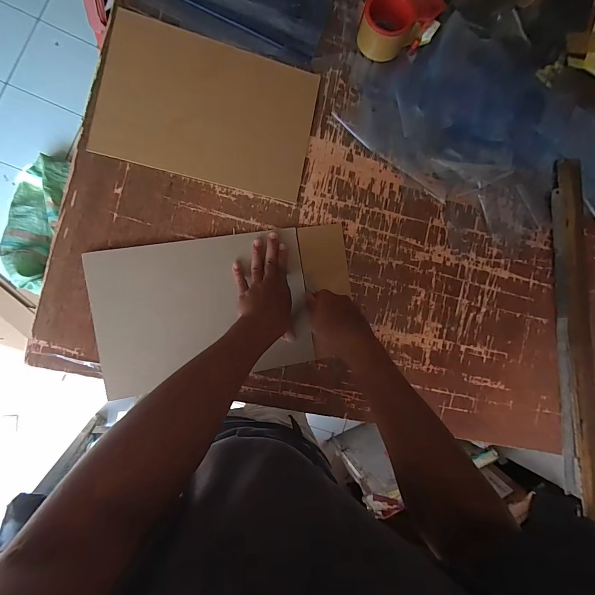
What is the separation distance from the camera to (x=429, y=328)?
629 millimetres

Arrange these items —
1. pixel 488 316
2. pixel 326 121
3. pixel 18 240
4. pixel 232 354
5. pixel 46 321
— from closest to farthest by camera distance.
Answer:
pixel 232 354 → pixel 46 321 → pixel 326 121 → pixel 488 316 → pixel 18 240

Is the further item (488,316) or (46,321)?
(488,316)

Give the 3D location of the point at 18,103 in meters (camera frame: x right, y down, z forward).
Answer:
(-1.162, -0.807, 1.316)

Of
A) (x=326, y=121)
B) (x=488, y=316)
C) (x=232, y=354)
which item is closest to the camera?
(x=232, y=354)

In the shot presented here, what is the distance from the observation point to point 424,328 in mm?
628

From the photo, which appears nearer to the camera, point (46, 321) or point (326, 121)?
point (46, 321)

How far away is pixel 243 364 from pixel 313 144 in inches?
16.38

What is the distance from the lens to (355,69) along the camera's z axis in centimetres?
60.2

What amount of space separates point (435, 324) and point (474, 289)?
0.360ft

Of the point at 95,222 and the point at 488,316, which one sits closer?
the point at 95,222

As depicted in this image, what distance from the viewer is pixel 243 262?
1.788 feet

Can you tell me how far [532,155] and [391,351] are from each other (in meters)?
0.485

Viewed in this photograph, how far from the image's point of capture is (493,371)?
0.662m

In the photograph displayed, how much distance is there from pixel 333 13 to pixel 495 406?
805 millimetres

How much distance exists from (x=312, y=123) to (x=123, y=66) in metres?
0.315

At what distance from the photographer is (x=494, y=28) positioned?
0.677 meters

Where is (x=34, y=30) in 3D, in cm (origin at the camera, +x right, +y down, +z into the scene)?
(-111.1, -112.7, 133.8)

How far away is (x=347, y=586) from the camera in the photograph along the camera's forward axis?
26.0 centimetres

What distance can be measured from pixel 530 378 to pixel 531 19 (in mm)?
744

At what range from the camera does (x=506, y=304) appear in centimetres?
66.7

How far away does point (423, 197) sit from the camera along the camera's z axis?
2.063 ft

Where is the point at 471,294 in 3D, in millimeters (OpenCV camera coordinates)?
(338, -7, 651)
